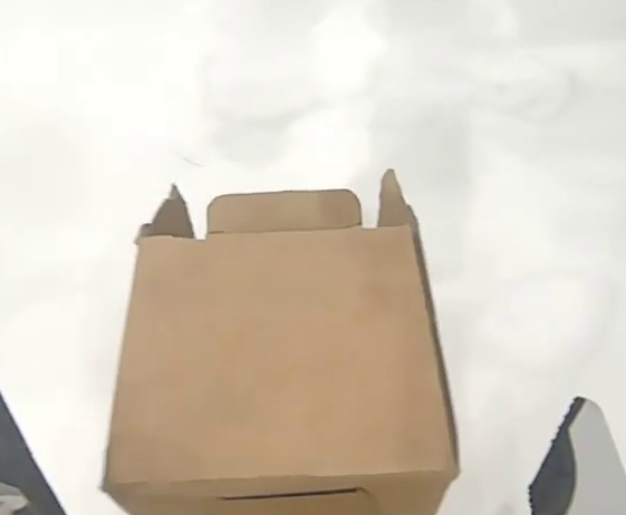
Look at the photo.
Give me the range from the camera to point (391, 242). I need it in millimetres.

approx. 158mm

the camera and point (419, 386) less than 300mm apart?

yep

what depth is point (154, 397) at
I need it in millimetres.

approx. 124mm

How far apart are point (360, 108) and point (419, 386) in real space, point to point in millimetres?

approx. 257mm

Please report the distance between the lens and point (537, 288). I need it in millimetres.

approx. 251mm

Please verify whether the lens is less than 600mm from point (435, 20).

yep

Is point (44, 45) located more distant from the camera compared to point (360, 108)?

yep

